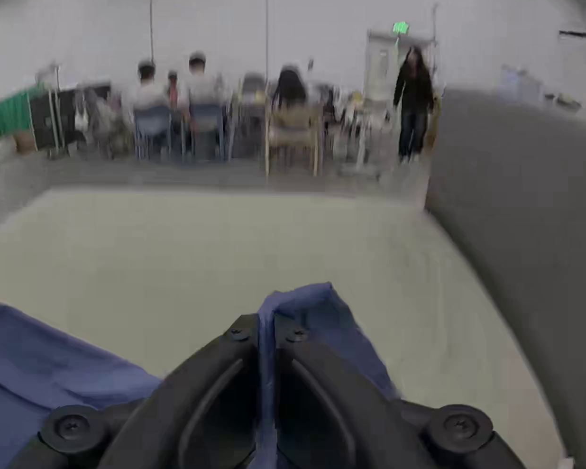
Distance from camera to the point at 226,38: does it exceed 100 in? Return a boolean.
true
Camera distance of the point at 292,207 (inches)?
about 41.5 in
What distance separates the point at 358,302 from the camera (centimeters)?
about 63.6 cm
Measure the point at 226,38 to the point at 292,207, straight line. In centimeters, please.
about 530.4 cm
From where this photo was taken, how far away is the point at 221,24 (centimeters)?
about 425.0 cm
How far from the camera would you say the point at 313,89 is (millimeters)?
about 2394 mm
